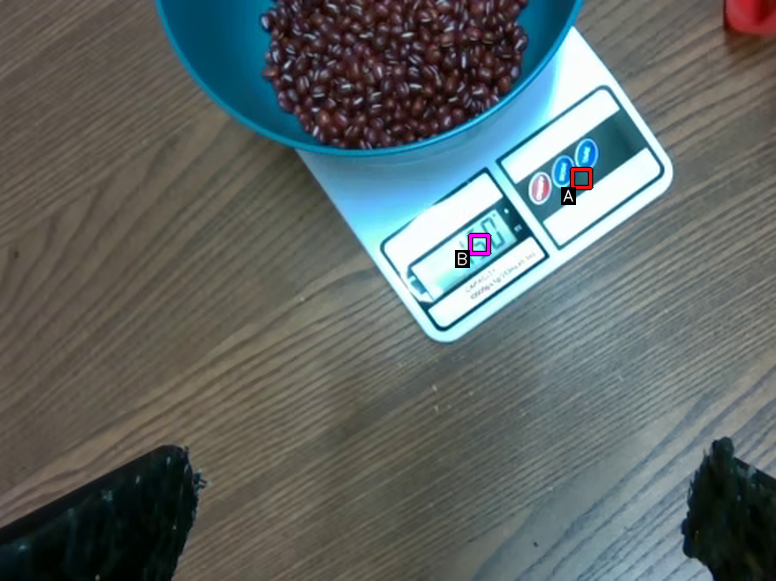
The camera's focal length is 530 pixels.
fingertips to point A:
right by 0.066 meters, then up by 0.007 meters, then forward by 0.194 meters
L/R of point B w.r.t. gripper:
right
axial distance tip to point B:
0.180 meters
